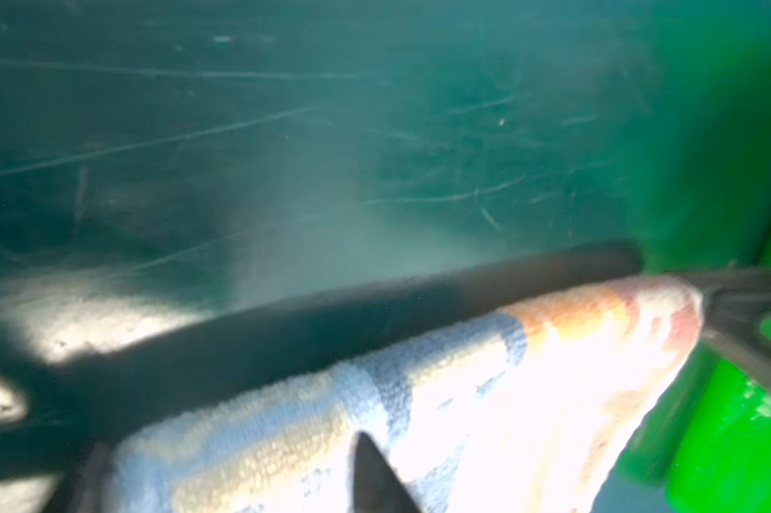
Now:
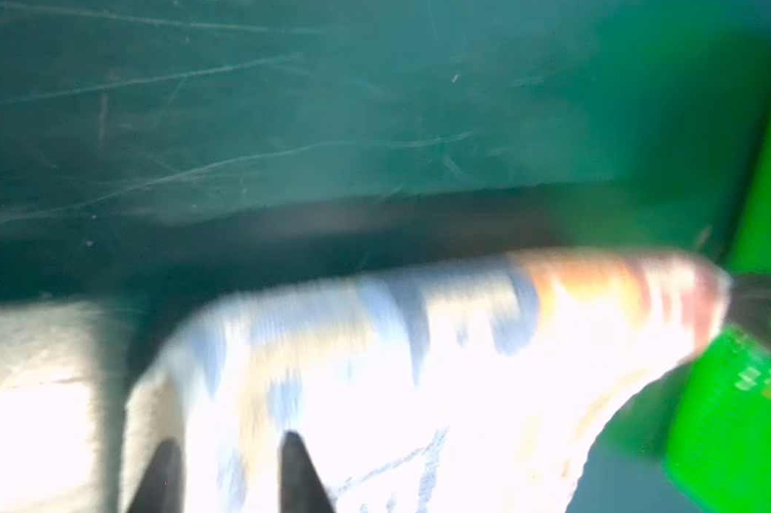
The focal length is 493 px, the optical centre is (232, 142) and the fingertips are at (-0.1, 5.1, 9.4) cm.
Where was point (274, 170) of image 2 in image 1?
[291, 239]
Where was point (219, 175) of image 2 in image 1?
[224, 251]
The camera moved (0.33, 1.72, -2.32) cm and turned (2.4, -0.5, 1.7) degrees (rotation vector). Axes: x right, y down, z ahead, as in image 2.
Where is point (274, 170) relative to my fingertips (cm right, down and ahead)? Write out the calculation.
Match in image 1: (291, 239)
Lens distortion: small
Without the rotation = (291, 239) rotated by (-2.4, 0.5, -1.7) degrees = (299, 259)
Disparity in y = 259 − 170 = 89 px
Pixels from centre = 259 − 142 = 117 px
Depth = (focal length × move down − pixels from centre × move ahead) ÷ disparity = (493 × 1.72 − 117 × (-2.32)) ÷ 89 = (847.96 − (-271.44)) ÷ 89 = 1119.4 ÷ 89 = 12.6 cm
Right of the camera = (x − centre x) × depth ÷ focal length = (274 − 232) × 12.6 ÷ 493 = 1.1 cm
Down from the camera = (y − centre y) × depth ÷ focal length = (170 − 142) × 12.6 ÷ 493 = 0.7 cm
Offset = (right, down, depth) − fingertips = (1.1, 0.7, 12.6) − (-0.1, 5.1, 9.4) = (1.2, -4.4, 3.2) cm
Would closing now pinch that exact spot? no
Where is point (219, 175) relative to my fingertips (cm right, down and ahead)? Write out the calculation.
Match in image 1: (224, 251)
Lens distortion: small
Without the rotation = (224, 251) rotated by (-2.4, 0.5, -1.7) degrees = (232, 273)
Disparity in y = 273 − 175 = 98 px
Pixels from centre = 273 − 142 = 131 px
Depth = (focal length × move down − pixels from centre × move ahead) ÷ disparity = (493 × 1.72 − 131 × (-2.32)) ÷ 98 = (847.96 − (-303.92)) ÷ 98 = 1151.88 ÷ 98 = 11.8 cm
Right of the camera = (x − centre x) × depth ÷ focal length = (219 − 232) × 11.8 ÷ 493 = -0.3 cm
Down from the camera = (y − centre y) × depth ÷ focal length = (175 − 142) × 11.8 ÷ 493 = 0.8 cm
Offset = (right, down, depth) − fingertips = (-0.3, 0.8, 11.8) − (-0.1, 5.1, 9.4) = (-0.2, -4.3, 2.4) cm
Would closing now pinch that exact spot? no
